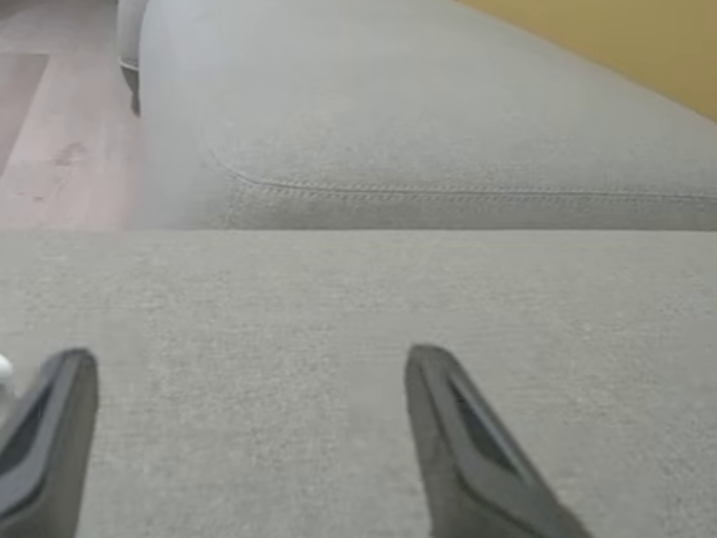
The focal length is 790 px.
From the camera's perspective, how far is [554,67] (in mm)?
933

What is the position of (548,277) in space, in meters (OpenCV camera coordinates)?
(0.087, 0.004, 0.383)

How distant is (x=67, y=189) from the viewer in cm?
136.2

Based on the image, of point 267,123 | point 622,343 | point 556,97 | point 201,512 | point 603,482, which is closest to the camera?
point 201,512

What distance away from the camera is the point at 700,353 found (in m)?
0.329

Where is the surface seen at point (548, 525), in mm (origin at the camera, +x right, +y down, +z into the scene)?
(18, 25, 78)

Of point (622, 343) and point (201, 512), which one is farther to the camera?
point (622, 343)

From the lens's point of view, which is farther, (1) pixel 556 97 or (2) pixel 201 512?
(1) pixel 556 97

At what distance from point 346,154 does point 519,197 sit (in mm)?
139

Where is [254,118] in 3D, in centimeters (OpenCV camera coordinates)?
(-8.9, -12.7, 67.2)

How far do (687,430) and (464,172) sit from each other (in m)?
0.389

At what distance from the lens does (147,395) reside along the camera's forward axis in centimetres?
25.2

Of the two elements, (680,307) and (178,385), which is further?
(680,307)

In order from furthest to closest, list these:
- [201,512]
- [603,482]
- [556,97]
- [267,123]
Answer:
[556,97] → [267,123] → [603,482] → [201,512]

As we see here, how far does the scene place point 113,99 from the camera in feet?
6.176

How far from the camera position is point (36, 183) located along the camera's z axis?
4.485 feet

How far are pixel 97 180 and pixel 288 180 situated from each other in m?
0.935

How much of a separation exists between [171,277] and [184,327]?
49 millimetres

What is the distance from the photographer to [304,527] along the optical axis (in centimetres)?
21.2

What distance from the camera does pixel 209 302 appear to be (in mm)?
318

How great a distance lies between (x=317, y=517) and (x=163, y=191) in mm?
545

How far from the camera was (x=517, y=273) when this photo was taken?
38.3 centimetres
